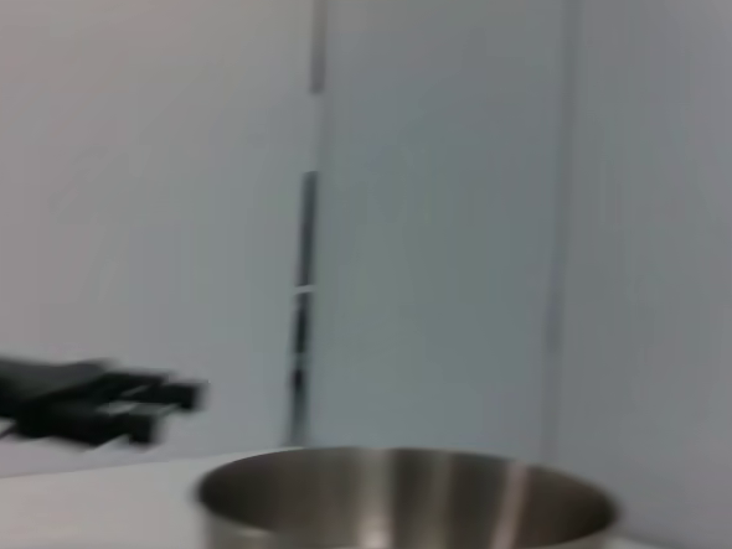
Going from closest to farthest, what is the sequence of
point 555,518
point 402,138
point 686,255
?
point 555,518 → point 686,255 → point 402,138

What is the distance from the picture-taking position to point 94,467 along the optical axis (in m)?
0.85

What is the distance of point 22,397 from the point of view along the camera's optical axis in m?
0.47

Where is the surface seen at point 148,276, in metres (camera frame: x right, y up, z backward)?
(-0.252, -0.003, -0.878)

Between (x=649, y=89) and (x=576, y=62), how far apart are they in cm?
8.4

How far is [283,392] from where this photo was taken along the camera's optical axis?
3.311 feet

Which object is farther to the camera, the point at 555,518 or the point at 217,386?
the point at 217,386

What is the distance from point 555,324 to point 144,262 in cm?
46.7

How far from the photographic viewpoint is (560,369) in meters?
0.73

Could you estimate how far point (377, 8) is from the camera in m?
0.94

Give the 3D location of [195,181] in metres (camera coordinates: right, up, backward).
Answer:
(-0.204, 0.112, -0.907)

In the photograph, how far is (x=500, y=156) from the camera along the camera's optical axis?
2.610 feet

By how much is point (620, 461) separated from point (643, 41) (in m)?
0.38

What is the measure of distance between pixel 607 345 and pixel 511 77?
295 millimetres

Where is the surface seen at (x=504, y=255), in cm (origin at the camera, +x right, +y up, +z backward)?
(14.6, 2.0, -78.9)

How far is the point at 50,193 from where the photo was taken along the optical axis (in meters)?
0.81

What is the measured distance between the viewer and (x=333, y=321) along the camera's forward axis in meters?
0.99

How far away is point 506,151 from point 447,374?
0.833 feet

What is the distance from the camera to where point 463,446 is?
2.691 ft

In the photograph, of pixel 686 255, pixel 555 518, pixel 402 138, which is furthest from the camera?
pixel 402 138

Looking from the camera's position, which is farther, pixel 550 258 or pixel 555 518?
pixel 550 258

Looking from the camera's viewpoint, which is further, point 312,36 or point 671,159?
point 312,36

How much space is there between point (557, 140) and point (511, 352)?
0.22 meters
